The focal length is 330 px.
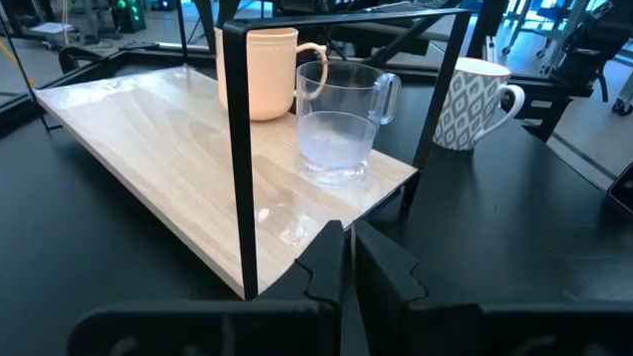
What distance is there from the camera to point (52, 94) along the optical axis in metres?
0.38

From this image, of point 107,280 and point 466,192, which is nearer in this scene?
point 107,280

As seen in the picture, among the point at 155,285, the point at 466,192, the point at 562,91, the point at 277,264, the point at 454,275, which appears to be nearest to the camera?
the point at 277,264

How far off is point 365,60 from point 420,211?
18.32 inches

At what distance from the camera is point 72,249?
0.26 m

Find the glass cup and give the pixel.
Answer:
(341,123)

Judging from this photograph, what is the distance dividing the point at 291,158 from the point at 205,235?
0.377ft

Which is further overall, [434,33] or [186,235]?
[434,33]

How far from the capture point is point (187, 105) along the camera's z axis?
385 mm

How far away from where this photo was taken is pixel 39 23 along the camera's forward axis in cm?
424.6

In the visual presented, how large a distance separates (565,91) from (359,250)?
858mm

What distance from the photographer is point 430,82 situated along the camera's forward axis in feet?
2.31

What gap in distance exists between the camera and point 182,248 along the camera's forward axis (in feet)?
0.89

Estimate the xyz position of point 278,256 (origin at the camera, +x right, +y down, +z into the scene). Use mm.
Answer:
(-26, 52, 217)

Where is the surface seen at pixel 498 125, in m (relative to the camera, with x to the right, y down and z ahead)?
(0.235, -0.068, 0.417)

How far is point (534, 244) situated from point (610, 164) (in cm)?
268.5

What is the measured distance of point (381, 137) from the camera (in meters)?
0.47

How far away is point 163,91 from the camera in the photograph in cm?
41.2
